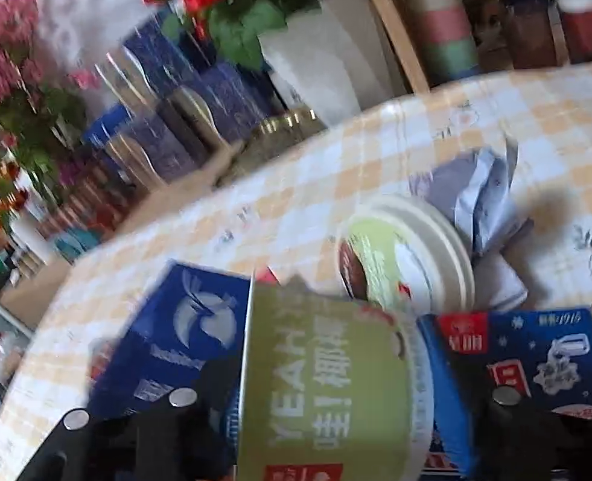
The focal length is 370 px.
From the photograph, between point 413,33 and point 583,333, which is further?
point 413,33

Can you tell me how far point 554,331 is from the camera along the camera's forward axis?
0.413 ft

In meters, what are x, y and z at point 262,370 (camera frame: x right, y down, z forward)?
(-0.008, 0.030, 0.082)

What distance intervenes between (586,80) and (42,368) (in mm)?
847

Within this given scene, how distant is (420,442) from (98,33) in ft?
3.59

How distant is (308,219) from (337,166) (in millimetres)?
81

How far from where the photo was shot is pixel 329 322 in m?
0.10

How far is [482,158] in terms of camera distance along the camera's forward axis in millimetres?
170

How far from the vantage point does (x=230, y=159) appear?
27.97 inches

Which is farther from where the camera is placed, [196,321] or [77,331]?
[77,331]

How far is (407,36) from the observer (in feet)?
1.12

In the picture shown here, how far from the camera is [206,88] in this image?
0.68m

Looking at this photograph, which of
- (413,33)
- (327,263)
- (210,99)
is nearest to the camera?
(327,263)

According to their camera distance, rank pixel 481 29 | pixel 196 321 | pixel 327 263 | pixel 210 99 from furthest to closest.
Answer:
pixel 210 99, pixel 481 29, pixel 327 263, pixel 196 321

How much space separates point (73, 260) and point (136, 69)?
0.51 m

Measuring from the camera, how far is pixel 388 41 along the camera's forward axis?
0.42 m

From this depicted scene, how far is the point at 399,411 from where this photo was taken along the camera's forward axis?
8.3cm

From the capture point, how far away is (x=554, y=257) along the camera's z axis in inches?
7.46

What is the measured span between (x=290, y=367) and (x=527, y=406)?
0.06 metres

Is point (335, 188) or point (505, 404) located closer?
point (505, 404)

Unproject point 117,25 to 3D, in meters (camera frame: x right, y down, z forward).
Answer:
(-0.481, -0.542, 0.764)

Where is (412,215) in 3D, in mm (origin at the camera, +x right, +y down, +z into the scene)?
(55, -12, 169)

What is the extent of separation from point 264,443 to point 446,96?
0.41 m
